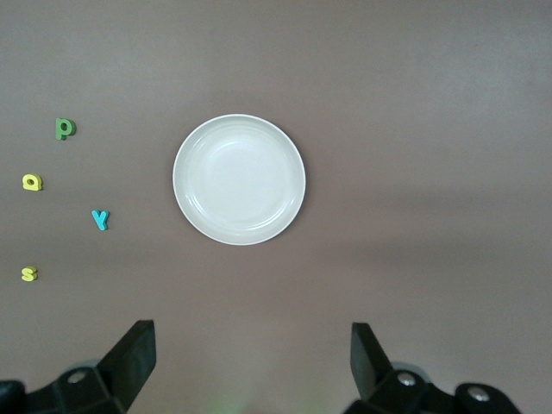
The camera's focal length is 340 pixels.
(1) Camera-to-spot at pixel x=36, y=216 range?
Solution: roughly 21.6 inches
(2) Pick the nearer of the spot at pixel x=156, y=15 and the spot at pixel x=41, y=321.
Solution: the spot at pixel x=156, y=15
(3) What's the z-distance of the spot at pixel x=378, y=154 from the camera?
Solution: roughly 20.0 inches
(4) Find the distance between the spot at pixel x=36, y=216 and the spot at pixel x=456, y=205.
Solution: roughly 26.9 inches
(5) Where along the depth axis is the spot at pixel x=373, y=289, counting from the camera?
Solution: roughly 22.2 inches
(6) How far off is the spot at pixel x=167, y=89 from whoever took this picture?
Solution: roughly 19.3 inches
